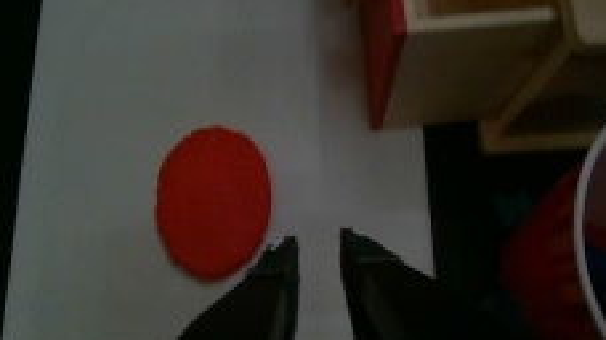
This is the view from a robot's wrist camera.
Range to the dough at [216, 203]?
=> The camera is 23.8 cm from the dough at [216, 203].
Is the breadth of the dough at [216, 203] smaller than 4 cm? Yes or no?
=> No.
